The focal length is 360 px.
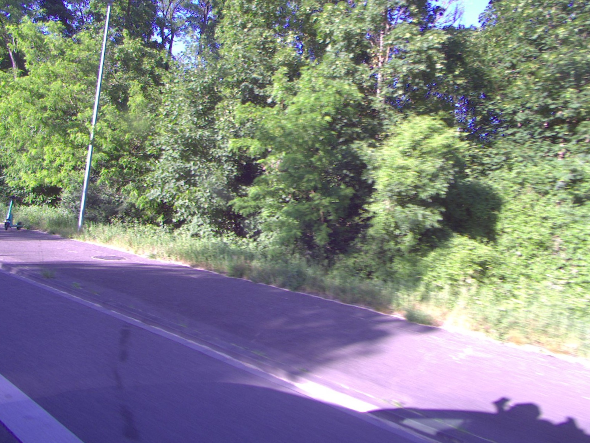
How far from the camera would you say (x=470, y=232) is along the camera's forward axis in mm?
9685

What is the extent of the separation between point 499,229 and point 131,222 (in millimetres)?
12837

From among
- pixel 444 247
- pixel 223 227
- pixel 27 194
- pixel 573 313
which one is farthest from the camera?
pixel 27 194

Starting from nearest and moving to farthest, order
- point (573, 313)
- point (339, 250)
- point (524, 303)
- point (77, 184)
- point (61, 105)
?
point (573, 313), point (524, 303), point (339, 250), point (77, 184), point (61, 105)

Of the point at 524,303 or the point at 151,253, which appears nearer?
the point at 524,303

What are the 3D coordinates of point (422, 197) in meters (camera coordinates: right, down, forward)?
(2.77, -0.49, 7.93)

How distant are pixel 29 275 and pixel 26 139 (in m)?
12.2

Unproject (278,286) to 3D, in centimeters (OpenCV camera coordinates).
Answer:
(-36, 139, 806)

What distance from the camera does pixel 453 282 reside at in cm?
719

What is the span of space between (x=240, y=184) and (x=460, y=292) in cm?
906

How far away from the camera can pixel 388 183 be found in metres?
7.59

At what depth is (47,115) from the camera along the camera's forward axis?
14243 millimetres

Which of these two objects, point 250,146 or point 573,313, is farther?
point 250,146

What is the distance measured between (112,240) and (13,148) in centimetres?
1089

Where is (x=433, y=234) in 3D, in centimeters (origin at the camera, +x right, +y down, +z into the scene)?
(351, 33, 925)

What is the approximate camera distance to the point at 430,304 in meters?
6.59

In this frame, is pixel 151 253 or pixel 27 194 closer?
pixel 151 253

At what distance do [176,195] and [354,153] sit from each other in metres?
6.24

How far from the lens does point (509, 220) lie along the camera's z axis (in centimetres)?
956

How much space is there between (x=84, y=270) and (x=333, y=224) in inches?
236

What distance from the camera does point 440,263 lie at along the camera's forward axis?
7576 mm

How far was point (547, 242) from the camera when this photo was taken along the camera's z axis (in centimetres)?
897

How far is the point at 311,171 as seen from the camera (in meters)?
8.89
